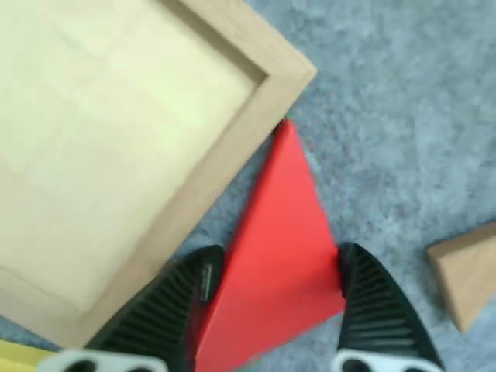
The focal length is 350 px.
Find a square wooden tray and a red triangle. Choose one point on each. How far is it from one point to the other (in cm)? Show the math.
Square wooden tray: pixel (140, 102), depth: about 9.9 cm
Red triangle: pixel (280, 288), depth: about 11.1 cm
Difference across the image: about 6.9 cm
Depth difference = 11.1 - 9.9 = 1.2 cm
Total distance = sqrt(difference across the image^2 + depth difference^2) = sqrt(6.9^2 + 1.2^2) = 7.0 cm
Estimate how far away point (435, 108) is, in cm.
10.4
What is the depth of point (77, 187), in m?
0.107
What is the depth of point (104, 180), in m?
0.107
